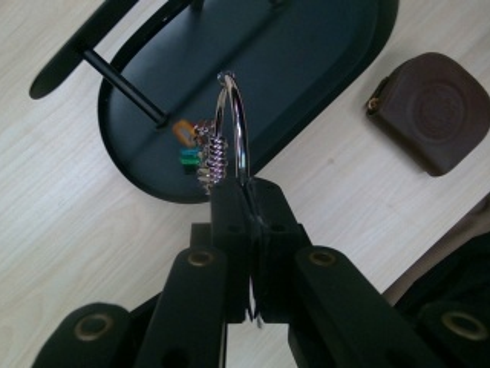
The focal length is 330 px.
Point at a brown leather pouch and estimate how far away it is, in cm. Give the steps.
Position in the image: (429, 105)
Edges: (399, 143), (469, 73)
Size in pixels = sqrt((469 - 399)**2 + (143 - 73)**2) = 99 px
Real size ~ 8.8 cm
Depth = focal length * real size / size in pixels = 330 * 8.8 / 99 = 29.3 cm
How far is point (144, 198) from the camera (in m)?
0.310
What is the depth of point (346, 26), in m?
0.309
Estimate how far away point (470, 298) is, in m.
0.408
